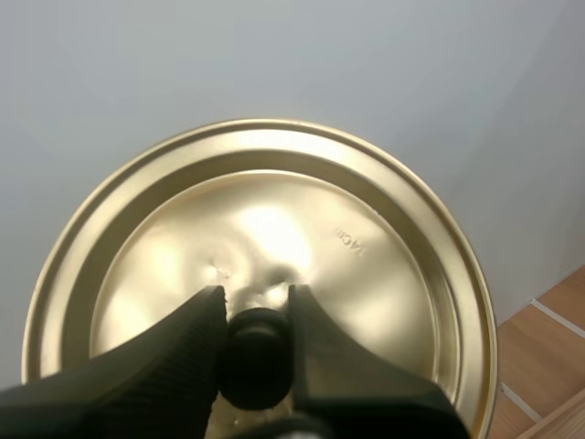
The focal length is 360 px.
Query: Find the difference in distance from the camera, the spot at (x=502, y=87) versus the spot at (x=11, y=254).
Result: 12.4 centimetres
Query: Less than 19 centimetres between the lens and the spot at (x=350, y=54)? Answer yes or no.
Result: no
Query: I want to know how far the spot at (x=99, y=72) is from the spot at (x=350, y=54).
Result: 21.1 centimetres
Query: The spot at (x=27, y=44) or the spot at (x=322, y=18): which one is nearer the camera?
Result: the spot at (x=27, y=44)
